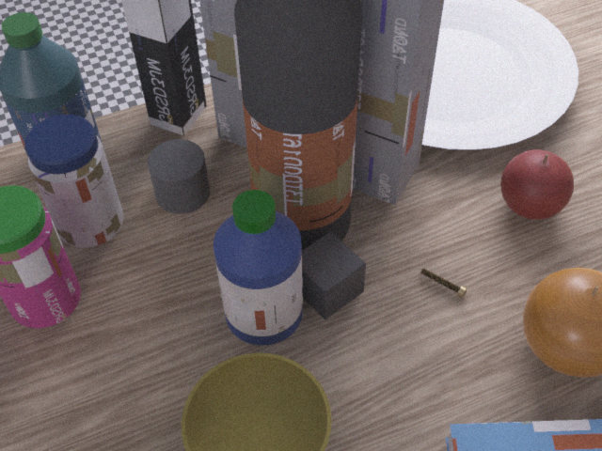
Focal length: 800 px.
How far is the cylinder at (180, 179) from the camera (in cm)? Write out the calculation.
True span ≈ 6.8 cm
Edges: (171, 140), (189, 212)
Span in pixels = sqrt((189 - 171)^2 + (212 - 140)^2) = 74 px
Distance = focal length * true span / span in pixels = 800 * 6.8 / 74 = 73.5 cm
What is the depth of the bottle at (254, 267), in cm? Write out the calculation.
True span ≈ 6.2 cm
Edges: (218, 268), (301, 266)
Span in pixels = sqrt((301 - 218)^2 + (268 - 266)^2) = 83 px
Distance = focal length * true span / span in pixels = 800 * 6.2 / 83 = 59.8 cm
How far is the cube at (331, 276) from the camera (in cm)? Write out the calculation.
True span ≈ 5.8 cm
Edges: (309, 246), (349, 301)
Span in pixels = sqrt((349 - 309)^2 + (301 - 246)^2) = 68 px
Distance = focal length * true span / span in pixels = 800 * 5.8 / 68 = 68.2 cm
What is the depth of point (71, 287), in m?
0.650
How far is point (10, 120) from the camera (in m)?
1.779
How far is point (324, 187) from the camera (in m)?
0.633
